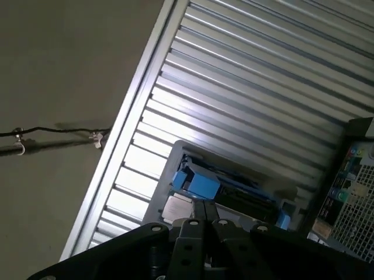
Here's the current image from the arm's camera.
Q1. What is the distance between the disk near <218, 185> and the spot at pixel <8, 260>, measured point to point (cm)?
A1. 149.1 cm

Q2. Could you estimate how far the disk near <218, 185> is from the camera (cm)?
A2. 21.8 cm

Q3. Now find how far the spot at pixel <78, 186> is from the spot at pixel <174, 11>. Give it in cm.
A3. 105.6 cm

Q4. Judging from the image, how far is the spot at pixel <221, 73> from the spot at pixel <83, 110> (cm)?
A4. 94.1 cm

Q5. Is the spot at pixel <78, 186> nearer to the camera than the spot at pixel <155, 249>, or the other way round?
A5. the spot at pixel <155, 249>

